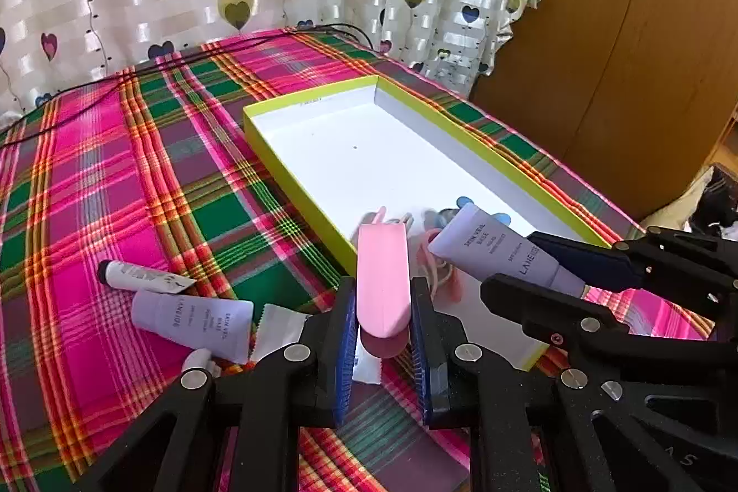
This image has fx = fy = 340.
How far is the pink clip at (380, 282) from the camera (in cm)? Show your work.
Actual size: about 1.8 cm
Edge pixels: (356, 283), (409, 281)
Apparent size = sqrt((409 - 356)^2 + (283 - 281)^2) = 53 px
Depth = focal length * actual size / apparent size = 340 * 1.8 / 53 = 11.5 cm
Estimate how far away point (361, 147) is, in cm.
30.2
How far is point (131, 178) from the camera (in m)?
0.23
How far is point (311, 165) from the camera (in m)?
0.27
